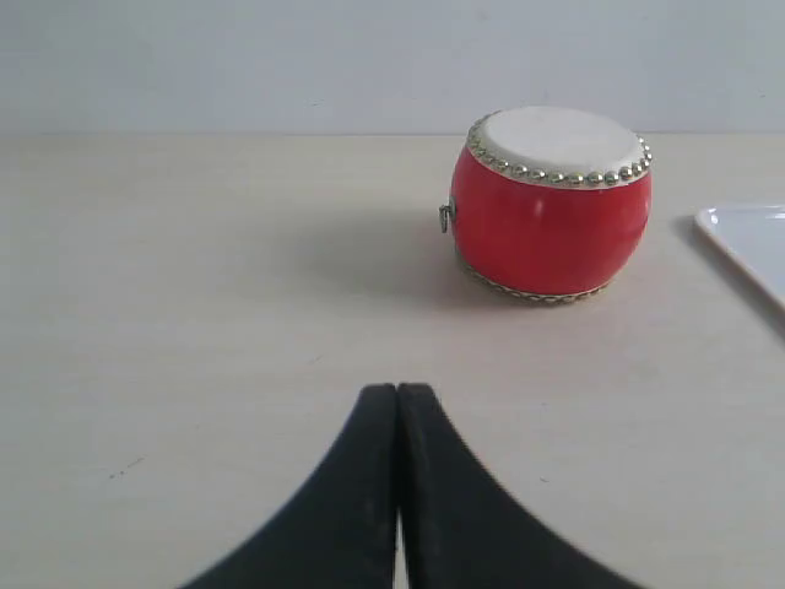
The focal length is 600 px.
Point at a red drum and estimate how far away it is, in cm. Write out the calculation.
Position in the image: (550, 206)
Edges: (454, 170), (642, 235)
Apparent span = sqrt((642 - 454)^2 + (235 - 170)^2) = 199 px
Actual span: about 13.4 cm
Distance from the camera = focal length * actual span / apparent span = 600 * 13.4 / 199 = 40.4 cm
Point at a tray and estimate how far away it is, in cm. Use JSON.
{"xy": [750, 243], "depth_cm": 49.8}
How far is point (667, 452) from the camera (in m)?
0.328
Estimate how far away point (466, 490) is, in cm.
7.9
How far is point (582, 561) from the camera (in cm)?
6.3
